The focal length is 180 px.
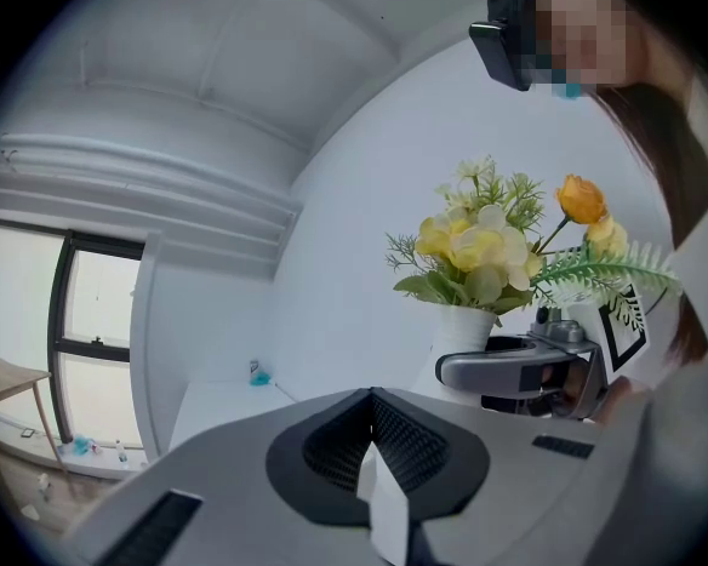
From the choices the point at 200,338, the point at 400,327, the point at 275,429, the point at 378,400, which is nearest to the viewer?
the point at 275,429

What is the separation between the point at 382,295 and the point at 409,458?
0.55m

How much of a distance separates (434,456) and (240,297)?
57.68 inches

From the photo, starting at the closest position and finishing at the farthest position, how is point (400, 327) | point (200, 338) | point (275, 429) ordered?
1. point (275, 429)
2. point (400, 327)
3. point (200, 338)

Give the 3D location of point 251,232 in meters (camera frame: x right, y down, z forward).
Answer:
(-0.760, -0.384, 1.260)

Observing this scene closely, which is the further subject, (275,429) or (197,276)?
(197,276)

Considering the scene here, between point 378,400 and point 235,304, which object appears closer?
point 378,400

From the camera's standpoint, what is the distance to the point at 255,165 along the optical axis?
123.6cm

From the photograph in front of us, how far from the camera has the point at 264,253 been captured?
1.35m

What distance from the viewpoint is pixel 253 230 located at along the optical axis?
127.0 centimetres

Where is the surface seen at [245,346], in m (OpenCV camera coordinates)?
(-0.812, 0.457, 1.214)

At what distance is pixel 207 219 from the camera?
1.07 meters

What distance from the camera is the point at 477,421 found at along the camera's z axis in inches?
2.22

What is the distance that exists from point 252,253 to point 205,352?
2.580 ft

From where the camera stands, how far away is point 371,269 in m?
0.66

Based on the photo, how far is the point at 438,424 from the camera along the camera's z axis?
0.184 feet

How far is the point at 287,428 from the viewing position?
6.0cm

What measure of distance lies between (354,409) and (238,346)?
56.96 inches

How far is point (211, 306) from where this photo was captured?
1.10 m

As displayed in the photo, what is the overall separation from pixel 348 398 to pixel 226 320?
4.647 ft

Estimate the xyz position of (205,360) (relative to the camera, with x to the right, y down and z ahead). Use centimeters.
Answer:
(-105.3, 52.5, 103.4)

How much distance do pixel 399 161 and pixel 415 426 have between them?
2.674 ft

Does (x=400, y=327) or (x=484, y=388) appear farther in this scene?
(x=400, y=327)
